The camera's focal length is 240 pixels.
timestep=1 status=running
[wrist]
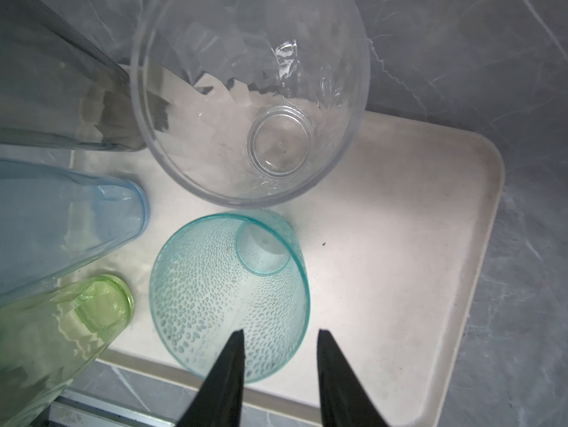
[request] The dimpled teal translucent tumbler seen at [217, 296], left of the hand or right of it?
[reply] left
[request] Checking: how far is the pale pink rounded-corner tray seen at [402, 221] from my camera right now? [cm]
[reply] 21.4 centimeters
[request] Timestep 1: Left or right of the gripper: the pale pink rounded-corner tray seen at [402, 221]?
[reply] right
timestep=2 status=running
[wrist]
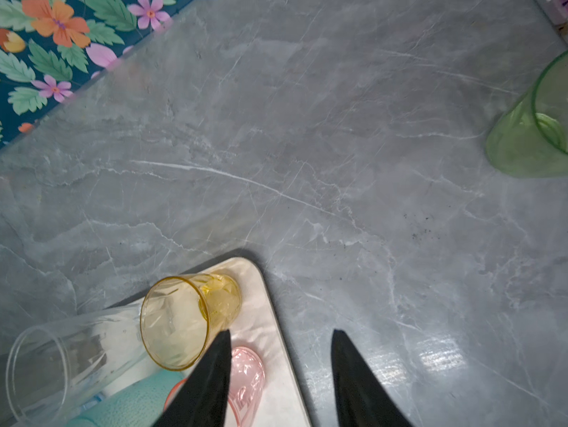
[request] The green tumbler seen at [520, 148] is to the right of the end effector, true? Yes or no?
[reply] yes
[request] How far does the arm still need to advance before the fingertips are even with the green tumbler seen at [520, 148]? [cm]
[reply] 12.8 centimeters
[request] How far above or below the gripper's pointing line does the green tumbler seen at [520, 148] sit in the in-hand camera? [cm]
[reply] up by 4.0 centimeters
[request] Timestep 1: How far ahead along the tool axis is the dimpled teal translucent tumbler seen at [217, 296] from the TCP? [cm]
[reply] 6.3 centimeters
